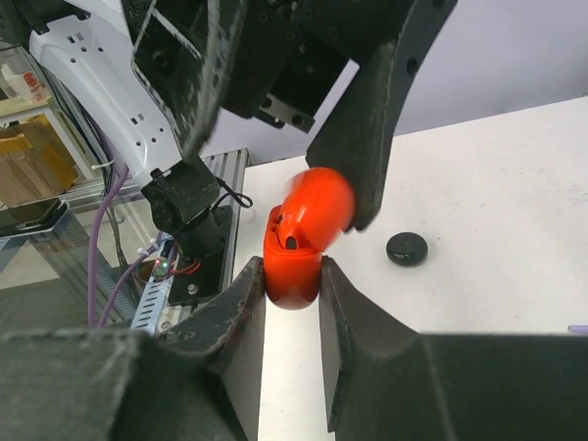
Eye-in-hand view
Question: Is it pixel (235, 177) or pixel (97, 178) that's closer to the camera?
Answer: pixel (235, 177)

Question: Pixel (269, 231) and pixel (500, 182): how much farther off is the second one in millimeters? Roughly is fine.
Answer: 411 millimeters

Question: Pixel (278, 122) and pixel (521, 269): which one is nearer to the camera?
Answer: pixel (278, 122)

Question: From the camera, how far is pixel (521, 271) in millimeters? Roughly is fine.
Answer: 415 millimeters

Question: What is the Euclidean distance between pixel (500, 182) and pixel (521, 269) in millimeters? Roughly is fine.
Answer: 171 millimeters

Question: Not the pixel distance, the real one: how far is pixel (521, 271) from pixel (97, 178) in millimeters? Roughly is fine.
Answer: 827 millimeters

